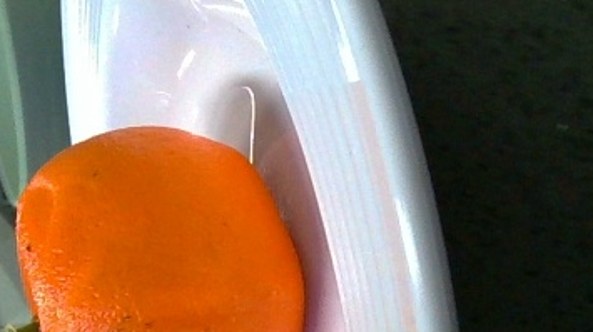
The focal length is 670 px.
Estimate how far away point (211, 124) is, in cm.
18.7
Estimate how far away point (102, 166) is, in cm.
14.1
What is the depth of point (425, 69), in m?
0.134
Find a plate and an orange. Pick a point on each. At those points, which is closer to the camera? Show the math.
Plate: pixel (223, 17), depth ≈ 15.9 cm
Orange: pixel (166, 292), depth ≈ 13.2 cm
Compare the depths: 13.2 < 15.9
Closer to the camera: orange
